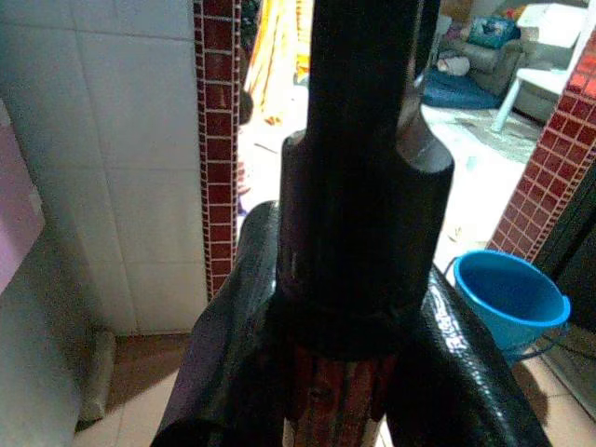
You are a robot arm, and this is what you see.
Looking at the spot at pixel (117, 304) and the spot at pixel (307, 427), what sits nearer the lens is the spot at pixel (307, 427).
Depth-wise, of the spot at pixel (474, 252) and the spot at pixel (99, 433), the nearer is the spot at pixel (99, 433).
The segment joining the spot at pixel (553, 208) and the spot at pixel (307, 427) has a length of 111.0 centimetres.
